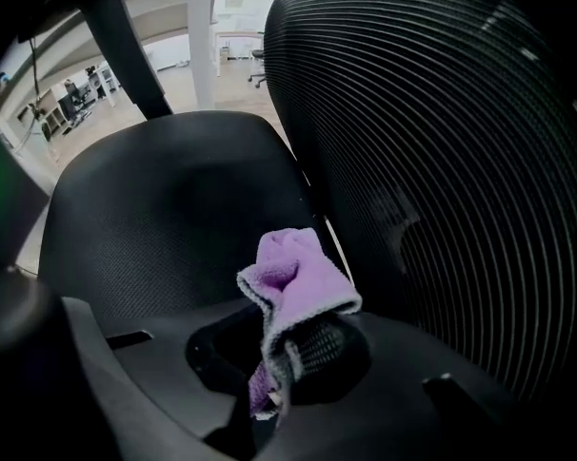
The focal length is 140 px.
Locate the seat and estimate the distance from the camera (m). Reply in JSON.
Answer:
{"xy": [162, 221], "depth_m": 0.105}

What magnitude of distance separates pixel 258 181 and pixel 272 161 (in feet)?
0.131

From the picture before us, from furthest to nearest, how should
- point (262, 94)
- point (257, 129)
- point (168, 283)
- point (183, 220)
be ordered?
point (262, 94) → point (257, 129) → point (183, 220) → point (168, 283)

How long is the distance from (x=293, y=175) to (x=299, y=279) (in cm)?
13.0

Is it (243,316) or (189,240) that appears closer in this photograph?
(243,316)

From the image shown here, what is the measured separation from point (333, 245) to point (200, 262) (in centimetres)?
13.3

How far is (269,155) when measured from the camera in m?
0.171

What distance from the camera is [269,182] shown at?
0.514 ft

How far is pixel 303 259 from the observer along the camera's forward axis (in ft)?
0.335

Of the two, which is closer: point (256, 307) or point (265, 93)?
point (256, 307)

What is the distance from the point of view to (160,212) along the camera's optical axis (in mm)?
107

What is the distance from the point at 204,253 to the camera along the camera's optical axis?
10.9 cm

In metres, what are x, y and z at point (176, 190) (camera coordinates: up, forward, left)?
(0.039, 0.118, 0.110)

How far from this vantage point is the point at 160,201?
0.359 feet

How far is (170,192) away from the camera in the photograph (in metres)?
0.115

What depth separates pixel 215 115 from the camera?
161 millimetres

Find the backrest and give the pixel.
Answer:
(439, 155)

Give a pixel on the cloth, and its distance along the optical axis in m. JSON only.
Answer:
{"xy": [294, 278], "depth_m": 0.096}

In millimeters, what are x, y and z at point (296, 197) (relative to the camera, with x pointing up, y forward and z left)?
(38, 163, -9)
